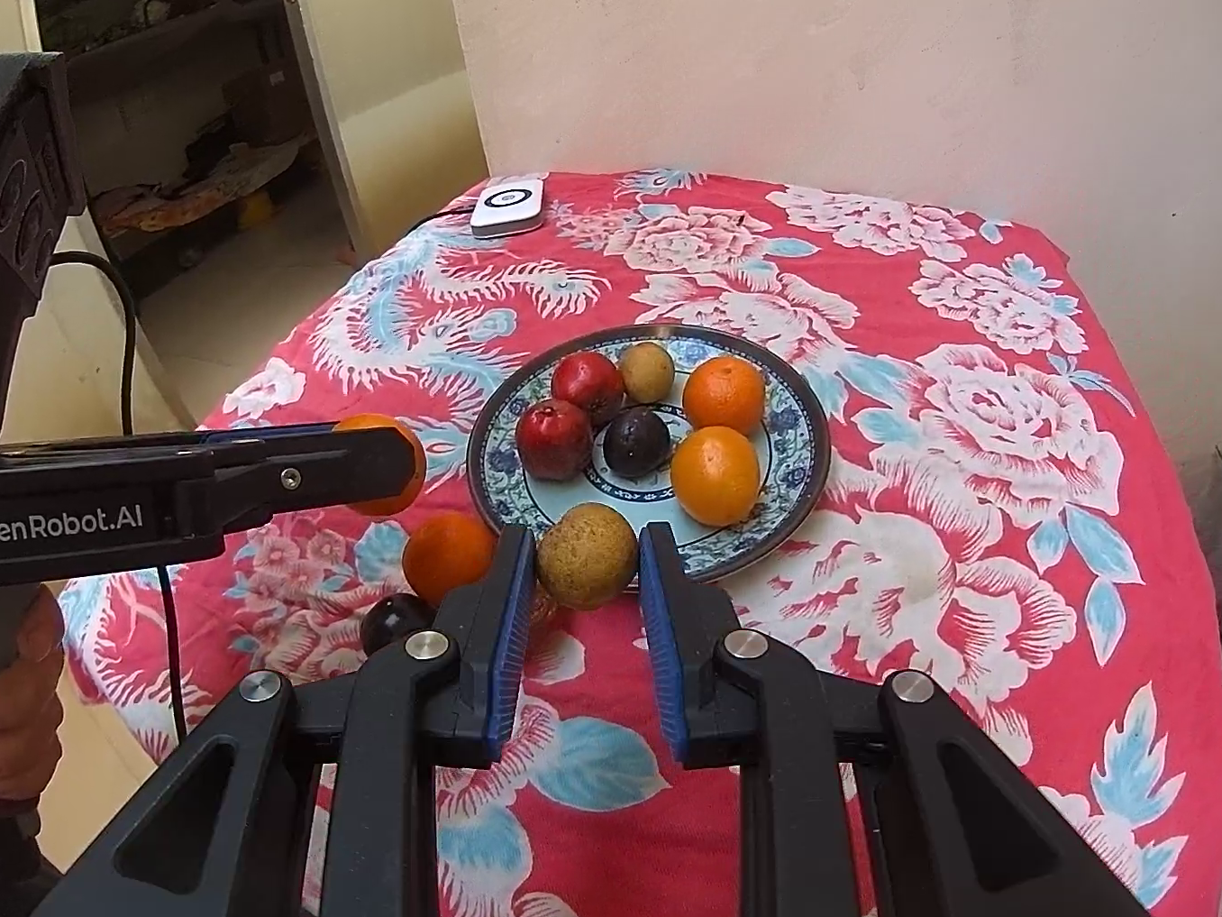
Does the desk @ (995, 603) or the plate sit farther from the camera? Tell me briefly.
Answer: That would be the plate.
Can you tell whether the brown fruit is broader than 0.06 meters? (yes/no)
Answer: no
